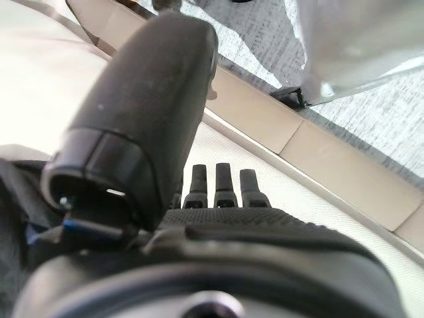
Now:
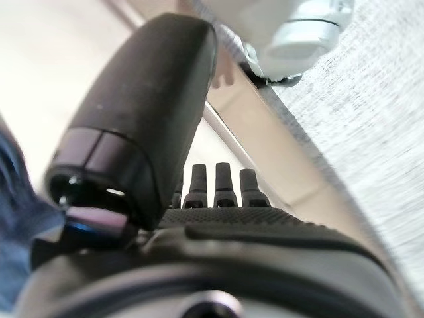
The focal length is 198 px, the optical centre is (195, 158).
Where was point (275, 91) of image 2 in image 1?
[315, 109]
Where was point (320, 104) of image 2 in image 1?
[368, 108]
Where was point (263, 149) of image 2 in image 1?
[338, 179]
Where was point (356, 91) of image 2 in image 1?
[402, 85]
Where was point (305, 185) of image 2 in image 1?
[399, 205]
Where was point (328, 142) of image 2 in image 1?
[390, 143]
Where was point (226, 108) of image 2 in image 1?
[284, 148]
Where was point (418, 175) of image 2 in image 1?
out of view
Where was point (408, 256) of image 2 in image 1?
out of view
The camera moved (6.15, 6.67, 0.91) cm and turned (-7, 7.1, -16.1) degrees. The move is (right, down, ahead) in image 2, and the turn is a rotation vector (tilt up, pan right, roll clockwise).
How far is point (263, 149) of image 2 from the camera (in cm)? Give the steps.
Match in image 1: (338, 179)
Lens distortion: small
Without the rotation = (338, 179) rotated by (7, -7.1, 16.1) degrees = (295, 186)
Shift in y = 186 - 149 = 37 px
Pixels from centre = 186 - 158 = 28 px
Depth = (focal length × move down - pixels from centre × move ahead) / shift = (198 × 6.67 - 28 × 0.91) / 37 = (1320.66 - 25.48) / 37 = 1295.18 / 37 = 35.0 cm
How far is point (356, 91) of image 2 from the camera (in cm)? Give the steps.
Match in image 1: (402, 85)
Lens distortion: small
Without the rotation = (402, 85) rotated by (7, -7.1, 16.1) degrees = (376, 120)
Shift in y = 120 - 91 = 29 px
Pixels from centre = 120 - 158 = -38 px
Depth = (focal length × move down - pixels from centre × move ahead) / shift = (198 × 6.67 - (-38) × 0.91) / 29 = (1320.66 - (-34.58)) / 29 = 1355.24 / 29 = 46.7 cm
